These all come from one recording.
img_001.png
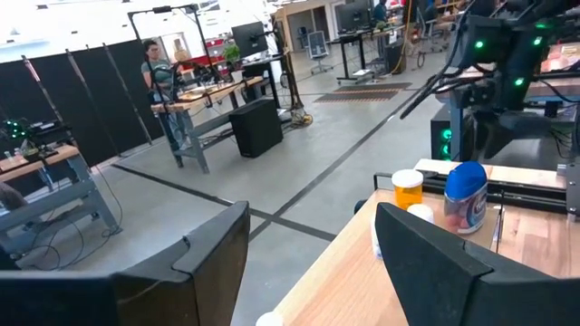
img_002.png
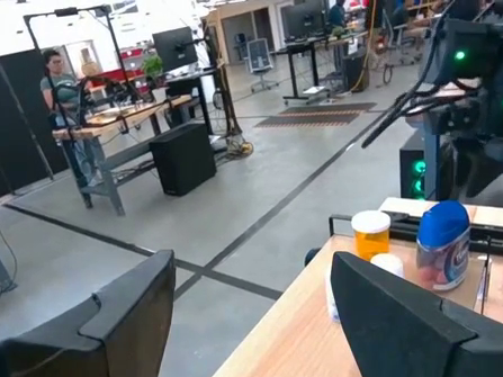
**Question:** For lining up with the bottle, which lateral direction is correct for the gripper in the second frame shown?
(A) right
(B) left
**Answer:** A

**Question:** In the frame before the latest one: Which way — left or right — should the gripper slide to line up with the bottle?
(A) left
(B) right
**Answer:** B

